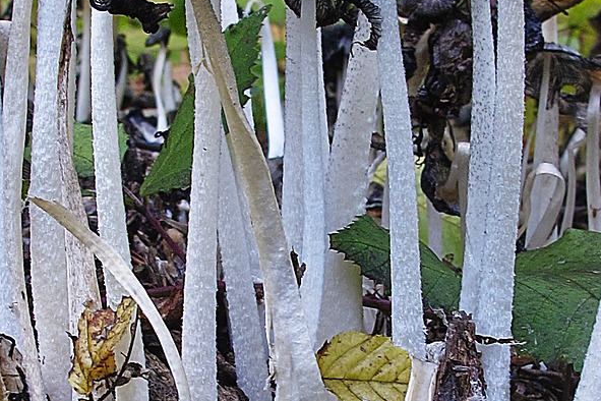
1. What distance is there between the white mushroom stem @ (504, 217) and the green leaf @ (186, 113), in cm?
Just about 6.9cm.
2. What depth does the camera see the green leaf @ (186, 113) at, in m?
0.269m, roughly.
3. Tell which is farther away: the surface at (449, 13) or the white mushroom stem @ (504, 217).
The surface at (449, 13) is the farther one.
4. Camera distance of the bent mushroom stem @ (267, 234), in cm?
Maybe 22.3cm.
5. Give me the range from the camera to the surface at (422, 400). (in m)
It's 0.220m away.
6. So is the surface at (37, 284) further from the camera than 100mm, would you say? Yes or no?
yes
